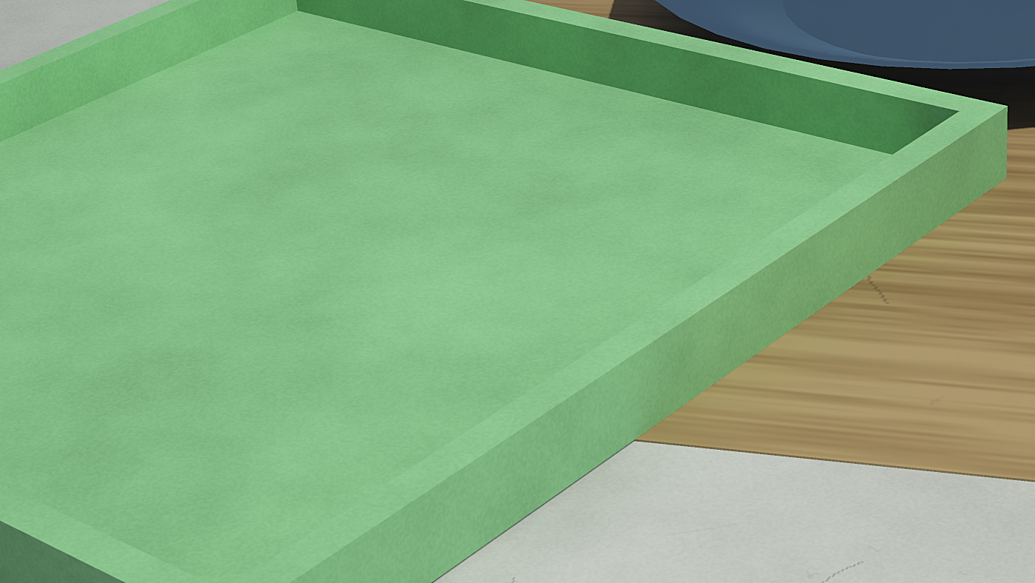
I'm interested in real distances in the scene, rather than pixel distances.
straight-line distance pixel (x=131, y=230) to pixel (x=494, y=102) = 0.102 m.
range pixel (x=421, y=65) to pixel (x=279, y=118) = 0.045 m.
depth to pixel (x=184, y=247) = 0.513 m.
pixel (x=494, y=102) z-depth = 0.573 m.
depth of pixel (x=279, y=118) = 0.576 m.
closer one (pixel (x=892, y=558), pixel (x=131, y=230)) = Pixel (x=892, y=558).
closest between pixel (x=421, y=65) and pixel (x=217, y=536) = Pixel (x=217, y=536).
